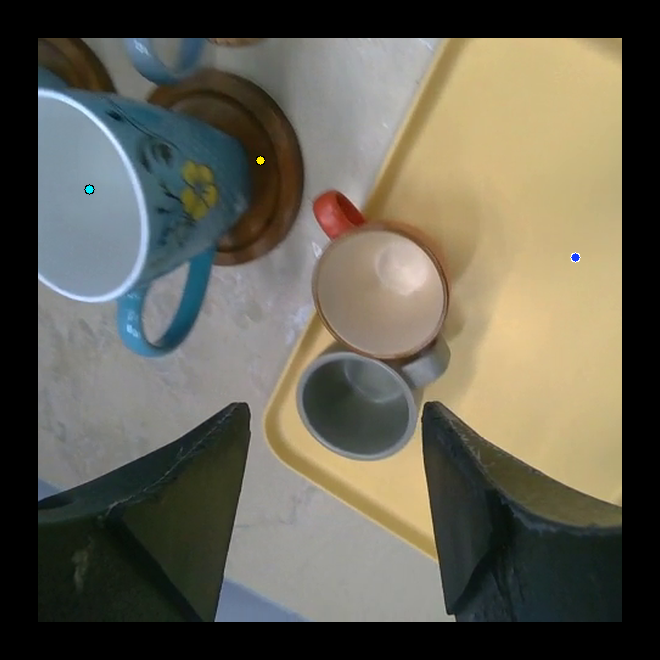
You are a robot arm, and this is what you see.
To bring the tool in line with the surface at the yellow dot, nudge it left.
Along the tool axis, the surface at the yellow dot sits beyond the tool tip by 6.5 inches.
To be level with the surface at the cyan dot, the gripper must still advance 5.0 inches.
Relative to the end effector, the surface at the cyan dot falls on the left.
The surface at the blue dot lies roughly 6.3 inches from the fingertips.
